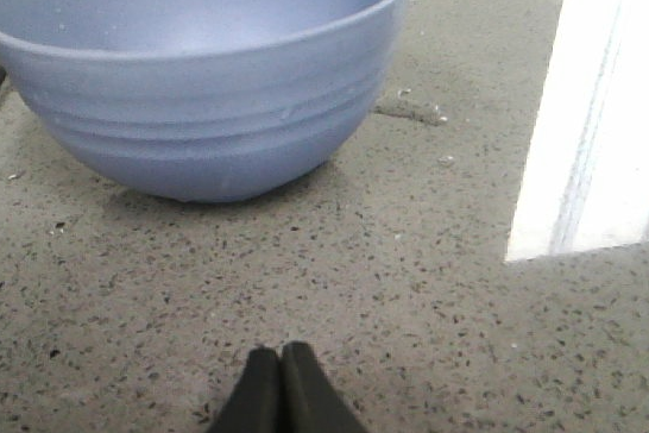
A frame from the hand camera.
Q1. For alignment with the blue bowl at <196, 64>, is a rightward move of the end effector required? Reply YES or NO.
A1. NO

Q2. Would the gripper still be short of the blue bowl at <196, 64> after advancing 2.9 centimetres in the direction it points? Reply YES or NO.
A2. YES

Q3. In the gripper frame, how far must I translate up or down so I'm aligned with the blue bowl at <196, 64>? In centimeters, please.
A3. up by 6 centimetres

